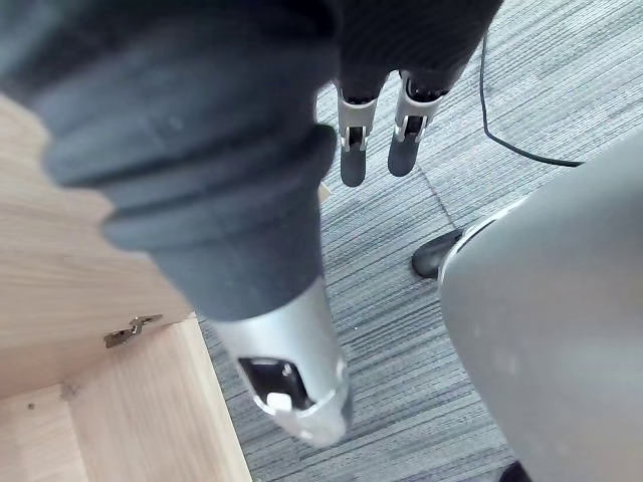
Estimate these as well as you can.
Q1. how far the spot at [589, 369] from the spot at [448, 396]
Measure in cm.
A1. 50.0

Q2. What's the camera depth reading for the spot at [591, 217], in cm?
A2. 10.0

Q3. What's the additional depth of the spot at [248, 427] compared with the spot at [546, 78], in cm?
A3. 11.6

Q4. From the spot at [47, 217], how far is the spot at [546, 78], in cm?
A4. 74.4

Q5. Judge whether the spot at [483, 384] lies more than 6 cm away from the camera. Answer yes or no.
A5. yes

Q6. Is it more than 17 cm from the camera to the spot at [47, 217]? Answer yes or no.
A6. yes

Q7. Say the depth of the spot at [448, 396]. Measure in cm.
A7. 53.1

